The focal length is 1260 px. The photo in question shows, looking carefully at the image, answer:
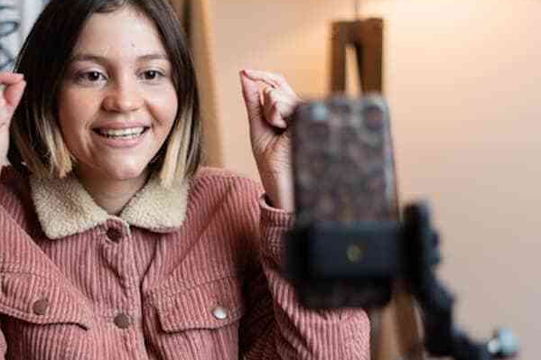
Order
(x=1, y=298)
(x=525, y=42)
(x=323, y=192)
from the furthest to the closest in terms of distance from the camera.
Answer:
(x=525, y=42), (x=1, y=298), (x=323, y=192)

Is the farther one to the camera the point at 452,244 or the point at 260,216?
the point at 452,244

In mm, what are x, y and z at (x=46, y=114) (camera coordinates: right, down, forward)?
(-234, -69, 1309)

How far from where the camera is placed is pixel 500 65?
7.88 feet

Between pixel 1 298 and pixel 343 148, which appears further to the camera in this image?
pixel 1 298

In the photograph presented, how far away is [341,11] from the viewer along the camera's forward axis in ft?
8.57

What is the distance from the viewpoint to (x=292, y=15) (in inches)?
104

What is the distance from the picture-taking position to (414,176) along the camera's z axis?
99.1 inches

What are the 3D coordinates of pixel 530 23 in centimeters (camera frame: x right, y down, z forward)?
(48, -29, 237)

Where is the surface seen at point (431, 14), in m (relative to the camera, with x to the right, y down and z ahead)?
(0.31, -0.32, 2.49)

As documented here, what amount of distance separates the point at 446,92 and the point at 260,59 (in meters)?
0.43

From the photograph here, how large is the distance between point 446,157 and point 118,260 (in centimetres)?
128

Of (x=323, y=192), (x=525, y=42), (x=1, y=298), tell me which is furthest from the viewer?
(x=525, y=42)

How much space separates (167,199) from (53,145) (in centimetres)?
13

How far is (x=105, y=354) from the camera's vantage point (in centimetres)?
126

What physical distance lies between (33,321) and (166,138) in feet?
0.82

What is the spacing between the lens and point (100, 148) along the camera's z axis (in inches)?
50.8

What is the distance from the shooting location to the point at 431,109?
249 cm

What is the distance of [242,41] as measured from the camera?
2696mm

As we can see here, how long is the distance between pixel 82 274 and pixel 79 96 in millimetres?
185

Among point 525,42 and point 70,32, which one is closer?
point 70,32

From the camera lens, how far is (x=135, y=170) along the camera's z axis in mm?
1292

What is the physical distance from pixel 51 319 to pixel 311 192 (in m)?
0.66
